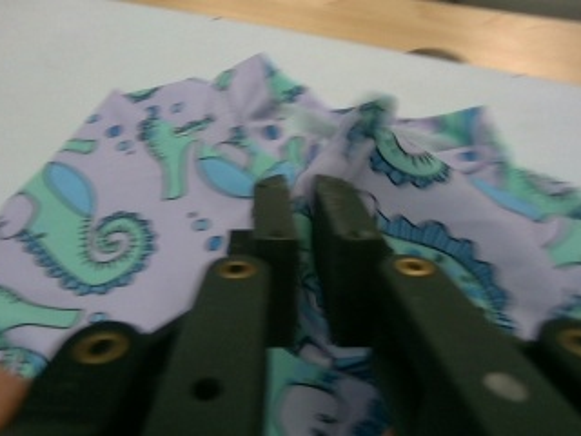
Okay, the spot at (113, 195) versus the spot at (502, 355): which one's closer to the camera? spot at (502, 355)
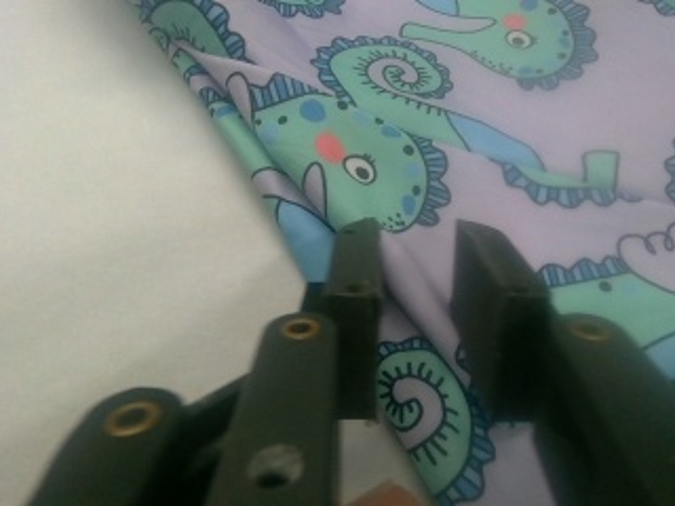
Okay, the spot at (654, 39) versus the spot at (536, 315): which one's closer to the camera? spot at (536, 315)
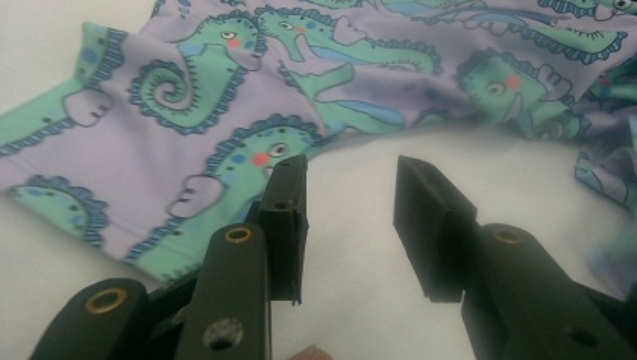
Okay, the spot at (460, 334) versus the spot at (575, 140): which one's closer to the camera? spot at (460, 334)
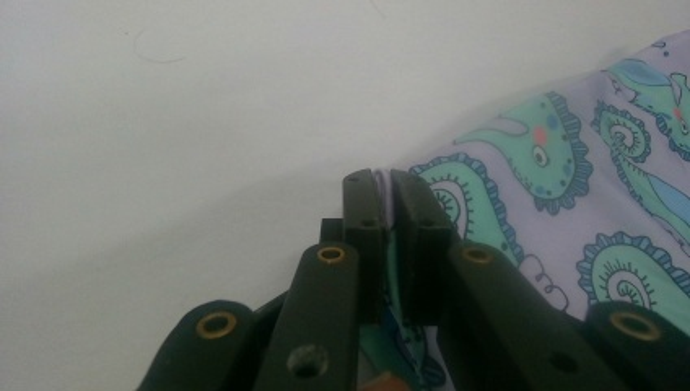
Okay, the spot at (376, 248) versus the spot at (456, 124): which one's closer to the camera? spot at (376, 248)
